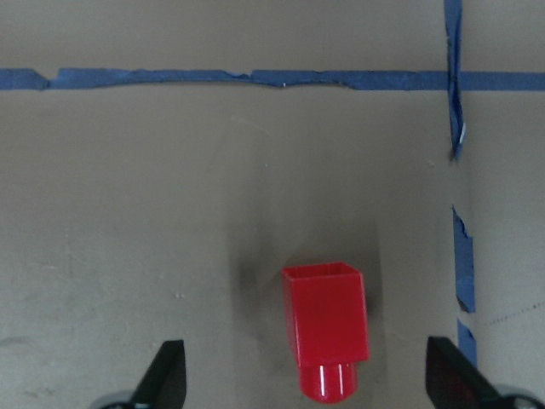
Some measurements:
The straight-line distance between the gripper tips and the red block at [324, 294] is 2 centimeters.
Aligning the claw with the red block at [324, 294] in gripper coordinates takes 1 centimeter to the right and 2 centimeters up.
